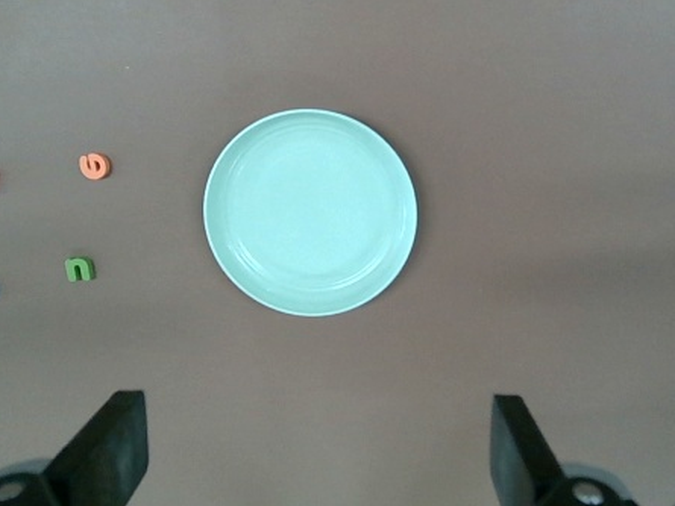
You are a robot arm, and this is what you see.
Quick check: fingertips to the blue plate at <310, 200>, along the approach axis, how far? Approx. 40.0 cm.
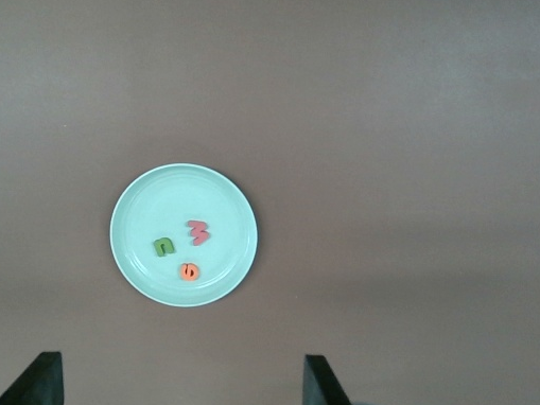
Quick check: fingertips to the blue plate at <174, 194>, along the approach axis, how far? Approx. 40.2 cm.
